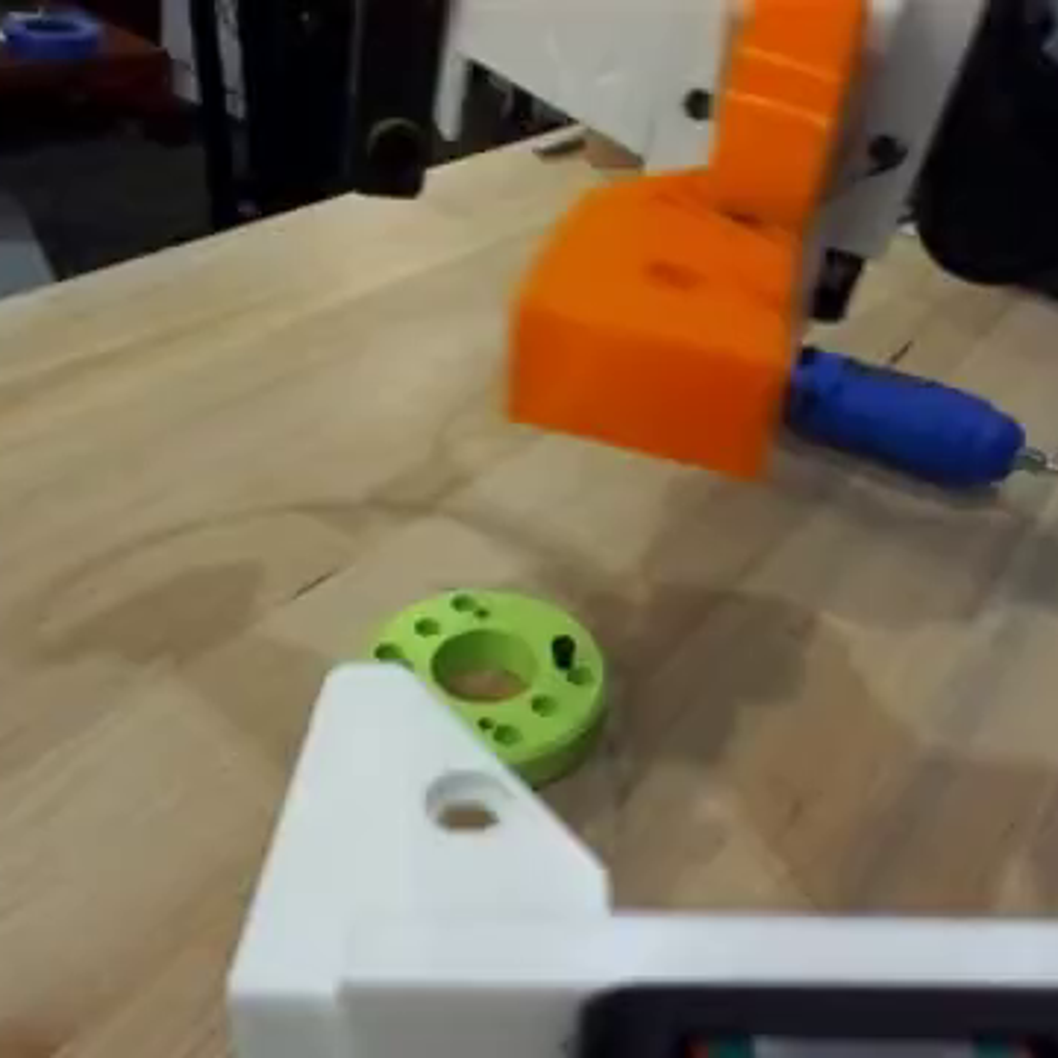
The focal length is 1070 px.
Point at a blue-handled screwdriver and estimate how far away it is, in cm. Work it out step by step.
Location: (903, 421)
Opposite edges: (906, 474), (937, 382)
Size in pixels = √((937 − 906)² + (474 − 382)²) = 97 px
Actual size ≈ 4.7 cm
Distance from the camera = focal length × actual size ÷ size in pixels = 1070 × 4.7 ÷ 97 = 51.8 cm
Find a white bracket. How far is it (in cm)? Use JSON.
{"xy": [445, 853], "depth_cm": 8.0}
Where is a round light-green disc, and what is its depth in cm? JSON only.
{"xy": [492, 677], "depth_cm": 37.3}
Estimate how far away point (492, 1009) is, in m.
0.067
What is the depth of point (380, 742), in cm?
9.2
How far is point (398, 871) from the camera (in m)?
0.079
